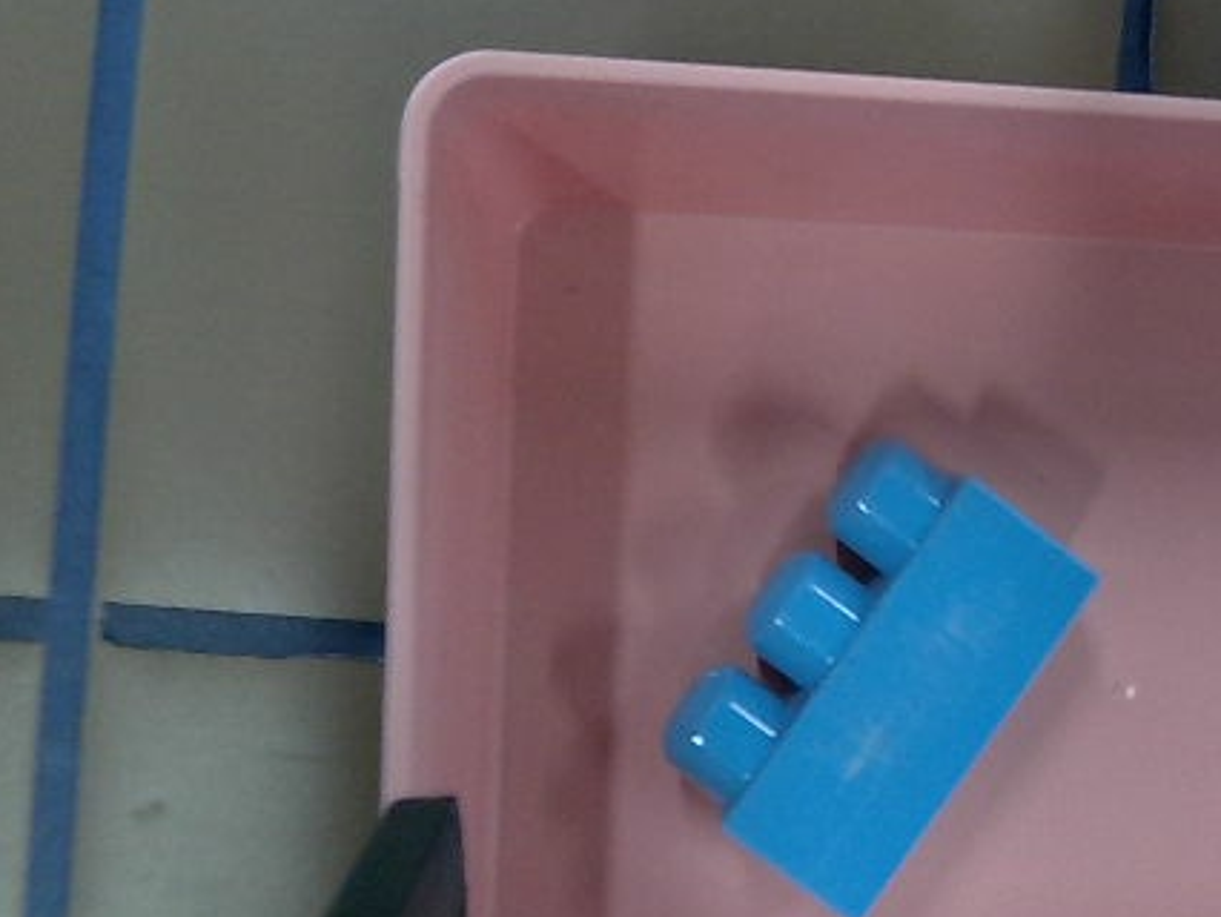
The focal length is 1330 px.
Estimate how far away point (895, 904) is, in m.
0.32
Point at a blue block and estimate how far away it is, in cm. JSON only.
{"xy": [912, 663], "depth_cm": 29.3}
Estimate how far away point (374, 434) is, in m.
0.32
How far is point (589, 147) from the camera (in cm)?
26.7
